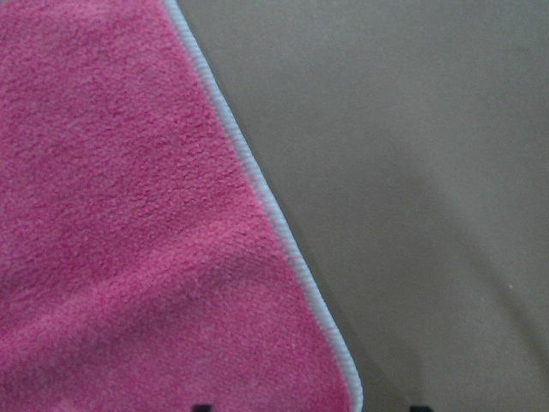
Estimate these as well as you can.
Pixel x=430, y=39 has a depth from the camera of 0.162 m.
By my estimate, pixel x=51, y=86 is 0.167 m from the camera.
Measured point to point, pixel x=252, y=296 and pixel x=430, y=39 are 0.127 m apart.
The depth of pixel x=508, y=222 is 0.156 m.
